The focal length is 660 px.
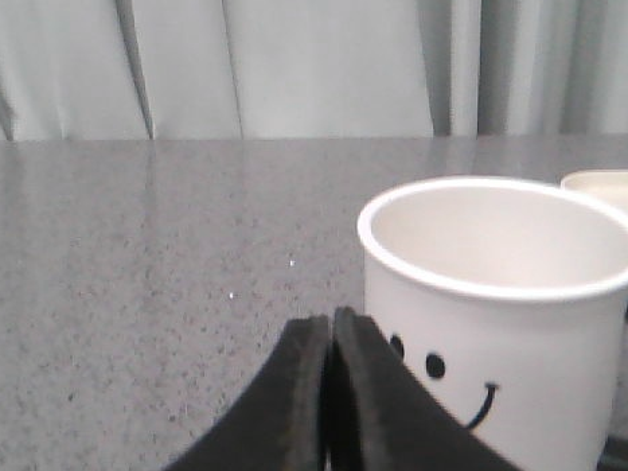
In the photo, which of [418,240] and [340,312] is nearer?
[340,312]

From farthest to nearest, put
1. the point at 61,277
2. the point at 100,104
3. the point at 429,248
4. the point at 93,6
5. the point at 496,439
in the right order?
the point at 100,104
the point at 93,6
the point at 61,277
the point at 429,248
the point at 496,439

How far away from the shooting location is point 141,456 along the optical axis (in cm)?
25.2

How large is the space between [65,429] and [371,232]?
14.7 centimetres

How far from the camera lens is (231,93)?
633 mm

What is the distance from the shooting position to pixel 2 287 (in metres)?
0.381

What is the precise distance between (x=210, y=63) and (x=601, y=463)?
50.0 cm

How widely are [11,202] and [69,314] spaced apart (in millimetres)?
197

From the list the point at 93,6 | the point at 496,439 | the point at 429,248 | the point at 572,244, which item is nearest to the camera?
the point at 496,439

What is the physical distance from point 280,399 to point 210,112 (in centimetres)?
57.8

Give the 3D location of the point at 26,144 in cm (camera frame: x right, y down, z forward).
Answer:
(-28.3, -9.0, 65.6)

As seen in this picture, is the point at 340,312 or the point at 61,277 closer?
the point at 340,312

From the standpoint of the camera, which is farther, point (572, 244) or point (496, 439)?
point (572, 244)

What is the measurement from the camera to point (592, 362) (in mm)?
194

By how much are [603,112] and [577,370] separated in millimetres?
530

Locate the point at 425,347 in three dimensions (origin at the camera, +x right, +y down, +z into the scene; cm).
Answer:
(3.4, 3.4, 20.1)

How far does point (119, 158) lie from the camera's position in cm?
60.3

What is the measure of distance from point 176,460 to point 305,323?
1.81 inches

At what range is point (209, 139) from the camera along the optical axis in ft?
2.145

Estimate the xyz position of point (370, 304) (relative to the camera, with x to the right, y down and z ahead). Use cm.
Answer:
(1.9, 2.3, 22.3)

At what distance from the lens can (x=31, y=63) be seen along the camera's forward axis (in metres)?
0.620

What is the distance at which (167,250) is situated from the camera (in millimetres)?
419

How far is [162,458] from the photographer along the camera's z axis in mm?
250
